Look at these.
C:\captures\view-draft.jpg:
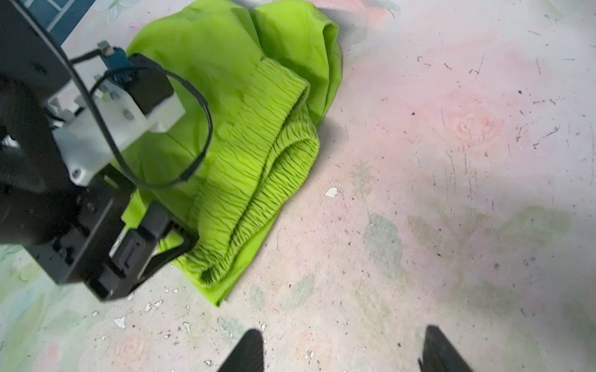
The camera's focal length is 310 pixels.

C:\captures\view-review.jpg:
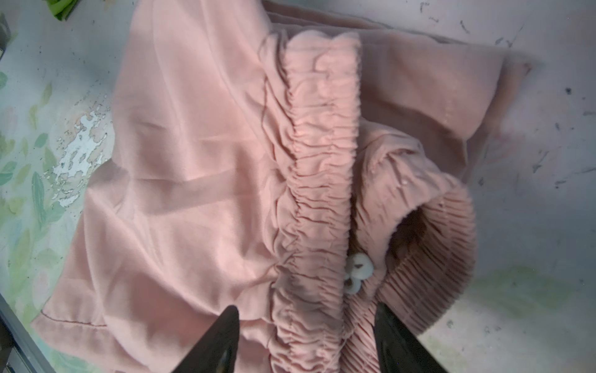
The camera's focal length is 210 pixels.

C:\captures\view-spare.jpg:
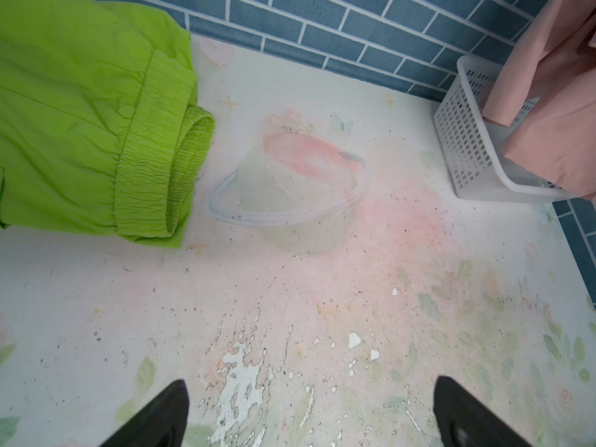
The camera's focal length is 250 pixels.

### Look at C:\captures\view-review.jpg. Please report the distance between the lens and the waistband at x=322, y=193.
Approximately 9.3 cm

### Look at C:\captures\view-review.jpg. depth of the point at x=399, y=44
Approximately 12.5 cm

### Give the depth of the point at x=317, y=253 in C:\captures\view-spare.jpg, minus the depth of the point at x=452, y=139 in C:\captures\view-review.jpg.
23.2 cm

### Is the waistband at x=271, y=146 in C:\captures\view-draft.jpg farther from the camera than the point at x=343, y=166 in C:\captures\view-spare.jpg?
Nope

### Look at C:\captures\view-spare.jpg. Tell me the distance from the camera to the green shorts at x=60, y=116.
Approximately 26.1 cm

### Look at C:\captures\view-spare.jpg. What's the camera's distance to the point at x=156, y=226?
Approximately 27.6 cm

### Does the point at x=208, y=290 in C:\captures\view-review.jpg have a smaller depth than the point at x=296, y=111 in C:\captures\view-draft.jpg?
Yep

